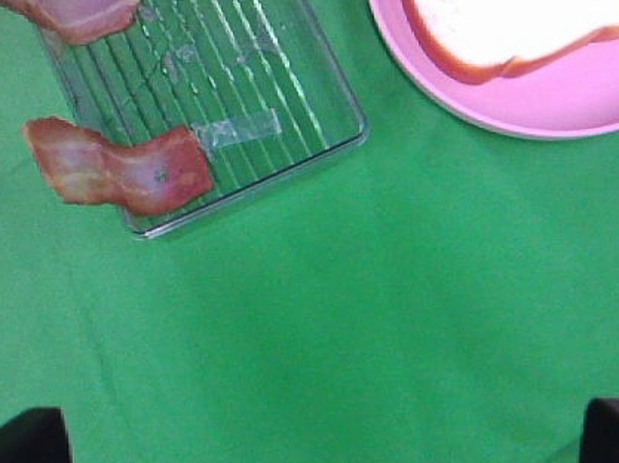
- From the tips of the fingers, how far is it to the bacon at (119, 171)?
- About 298 millimeters from the bacon at (119, 171).
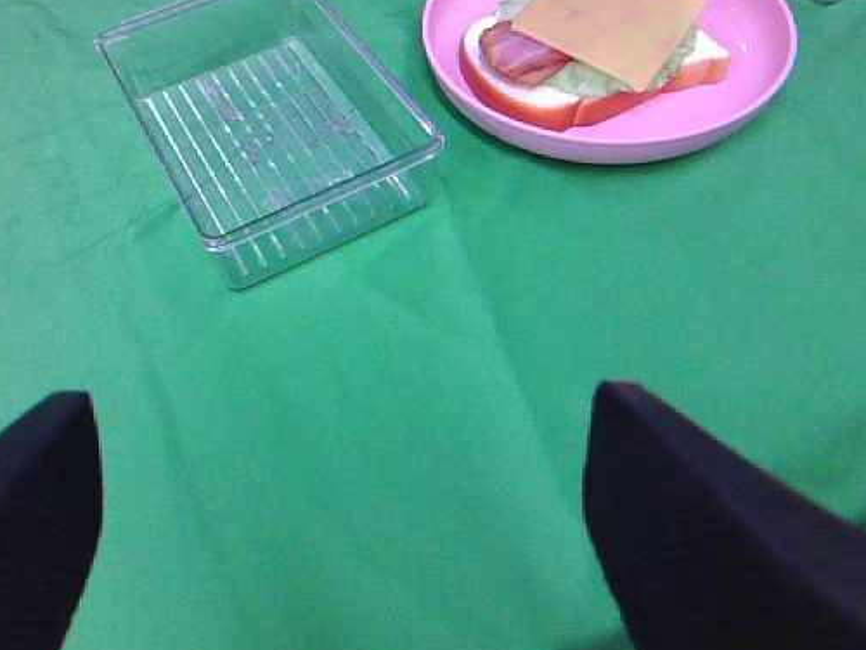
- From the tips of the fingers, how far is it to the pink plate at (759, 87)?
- About 439 millimeters from the pink plate at (759, 87).
